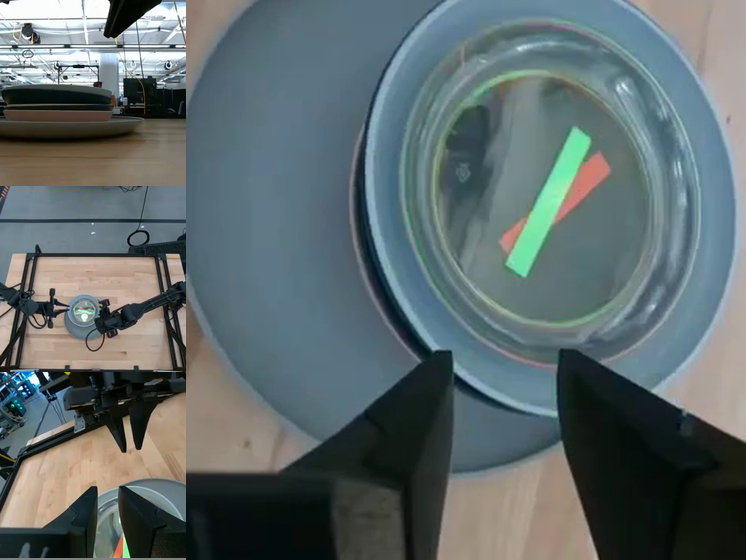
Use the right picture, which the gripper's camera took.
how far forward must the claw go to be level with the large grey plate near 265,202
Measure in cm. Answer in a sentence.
For the fingertips to be even with the large grey plate near 265,202, the arm must advance 12.1 centimetres.
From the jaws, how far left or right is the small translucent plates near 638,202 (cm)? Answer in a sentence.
The off-center distance of the small translucent plates near 638,202 from the gripper centerline is 8.1 centimetres to the right.
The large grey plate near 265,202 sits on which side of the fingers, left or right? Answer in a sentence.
Measured against the claw, the large grey plate near 265,202 lies left.
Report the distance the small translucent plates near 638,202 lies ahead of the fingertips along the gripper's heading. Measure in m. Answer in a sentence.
The along-axis distance from the fingertips to the small translucent plates near 638,202 works out to 0.153 metres.
